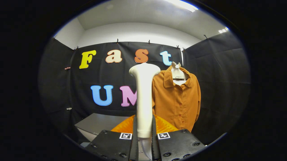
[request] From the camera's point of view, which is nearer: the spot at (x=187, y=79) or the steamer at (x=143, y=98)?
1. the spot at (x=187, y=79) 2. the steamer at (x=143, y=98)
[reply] 2
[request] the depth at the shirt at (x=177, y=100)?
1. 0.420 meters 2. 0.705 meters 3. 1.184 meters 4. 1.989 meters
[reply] 1
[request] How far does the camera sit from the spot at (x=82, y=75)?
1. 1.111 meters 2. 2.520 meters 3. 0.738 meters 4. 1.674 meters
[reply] 3
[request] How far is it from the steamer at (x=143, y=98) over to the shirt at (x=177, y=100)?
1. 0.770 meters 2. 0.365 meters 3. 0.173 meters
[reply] 2
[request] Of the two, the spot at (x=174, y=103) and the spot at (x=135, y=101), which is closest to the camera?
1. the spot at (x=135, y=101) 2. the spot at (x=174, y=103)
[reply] 2
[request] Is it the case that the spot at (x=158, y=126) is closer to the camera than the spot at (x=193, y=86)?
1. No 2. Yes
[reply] 2
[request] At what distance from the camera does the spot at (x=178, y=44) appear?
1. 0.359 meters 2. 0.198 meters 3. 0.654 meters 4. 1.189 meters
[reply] 4
